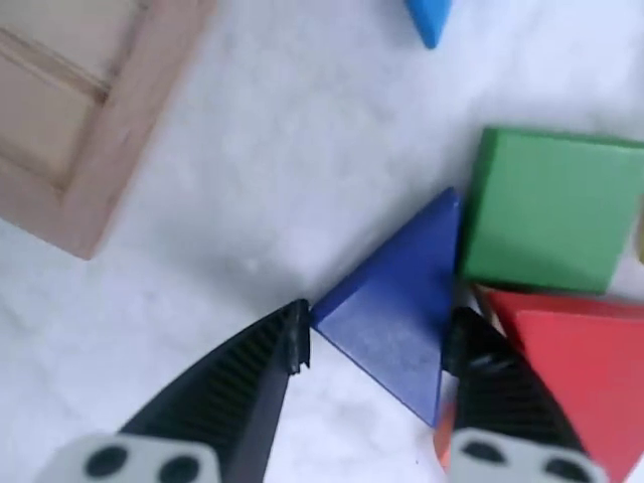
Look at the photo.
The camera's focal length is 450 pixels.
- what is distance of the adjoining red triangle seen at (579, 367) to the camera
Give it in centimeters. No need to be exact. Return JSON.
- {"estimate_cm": 10}
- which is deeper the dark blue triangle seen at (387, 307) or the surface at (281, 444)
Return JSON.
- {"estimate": "surface at (281, 444)"}
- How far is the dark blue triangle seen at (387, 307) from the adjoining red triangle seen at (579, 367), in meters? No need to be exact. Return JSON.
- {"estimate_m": 0.04}
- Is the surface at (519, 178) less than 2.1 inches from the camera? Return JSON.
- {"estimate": false}
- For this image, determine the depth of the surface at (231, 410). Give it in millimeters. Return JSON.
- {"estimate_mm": 87}
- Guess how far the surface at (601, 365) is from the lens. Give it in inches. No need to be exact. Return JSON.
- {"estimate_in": 4}
